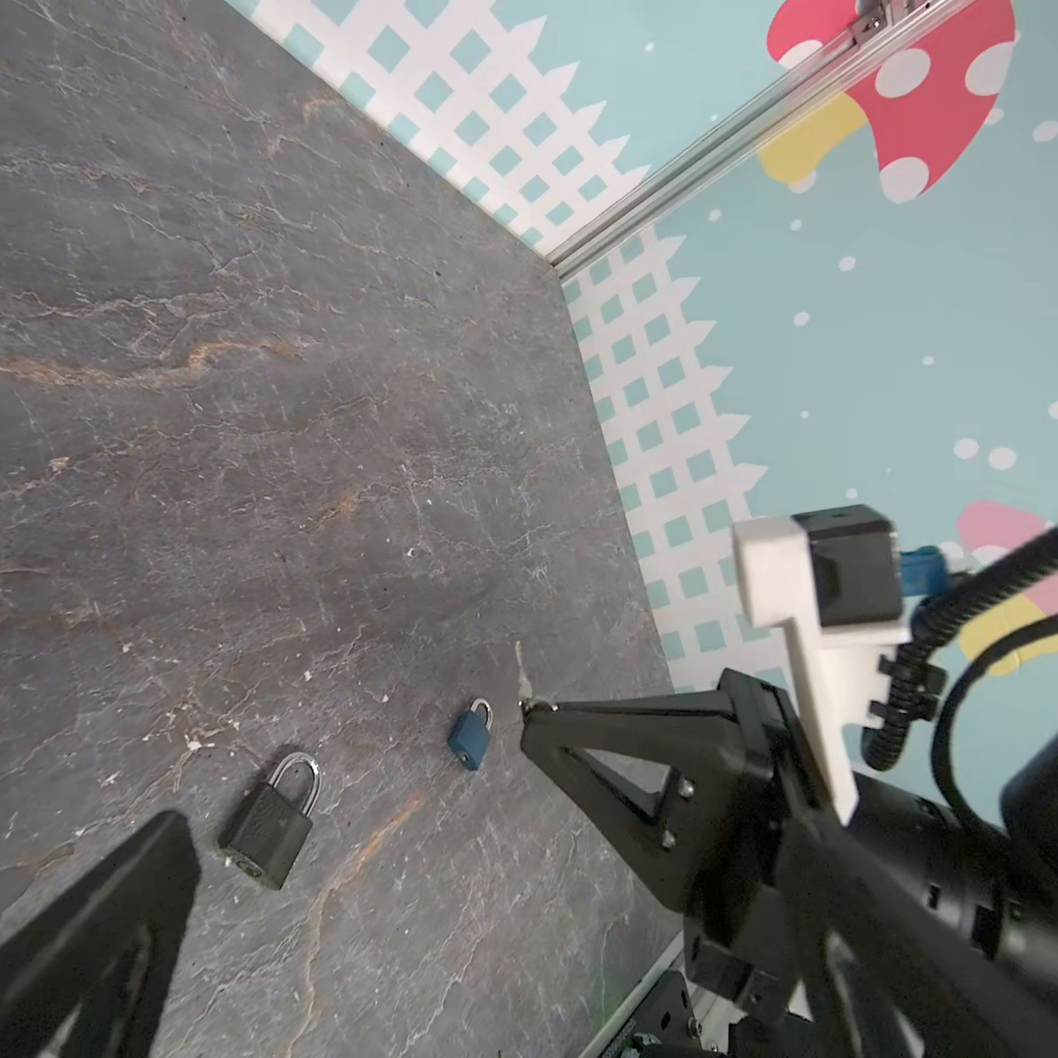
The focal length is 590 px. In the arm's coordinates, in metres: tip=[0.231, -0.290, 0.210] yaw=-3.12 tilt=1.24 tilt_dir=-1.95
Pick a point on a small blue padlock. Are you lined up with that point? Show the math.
Small blue padlock: at (470, 736)
Where the gripper would land if lowered vertically: (31, 898)
Error right in the picture ≈ 0.207 m
Error up in the picture ≈ 0.087 m
Picture right, in the arm's axes = (cos(yaw), sin(yaw)) = (cos(-3.12), sin(-3.12)) = (-1.000, -0.022)
Picture up, in the arm's axes = (-sin(yaw), cos(yaw)) = (0.022, -1.000)
Move = error right * picture right + error up * picture up = 0.207 * (-1.000, -0.022) + 0.087 * (0.022, -1.000) = (-0.205, -0.092) m
Target = tip + move = (0.231, -0.290) + (-0.205, -0.092) = (0.026, -0.382) m
Distance to move = sqrt((-0.205)^2 + (-0.092)^2) = 0.225 m
Lined up (within 0.02 m)? 0.225 >= 0.02, so no
